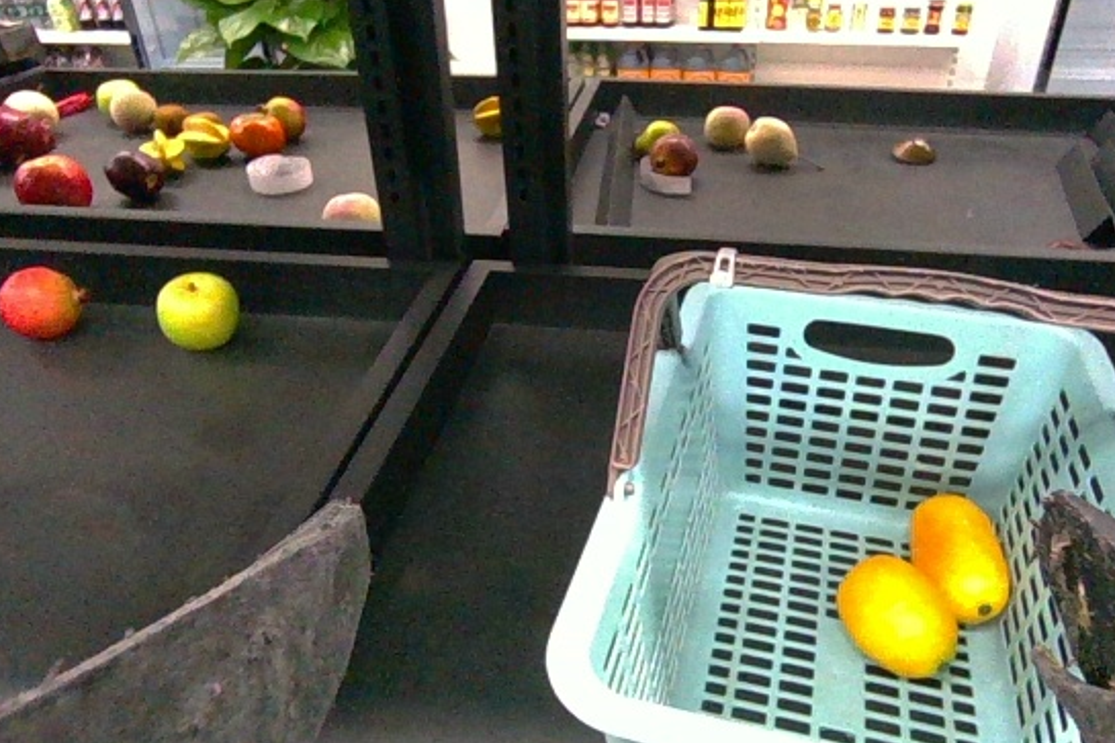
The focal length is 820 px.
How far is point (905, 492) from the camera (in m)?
0.647
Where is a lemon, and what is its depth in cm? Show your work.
Position in the image: (899, 623)
Opposite edges: (863, 652), (932, 583)
Span in pixels = √((932 - 863)² + (652 - 583)²) = 98 px
Physical span ≈ 6.5 cm
Distance from the camera = focal length · physical span / span in pixels = 820 · 6.5 / 98 = 54.4 cm
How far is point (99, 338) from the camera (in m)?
0.912
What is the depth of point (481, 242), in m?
0.973
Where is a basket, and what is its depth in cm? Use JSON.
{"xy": [776, 455], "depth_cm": 66.5}
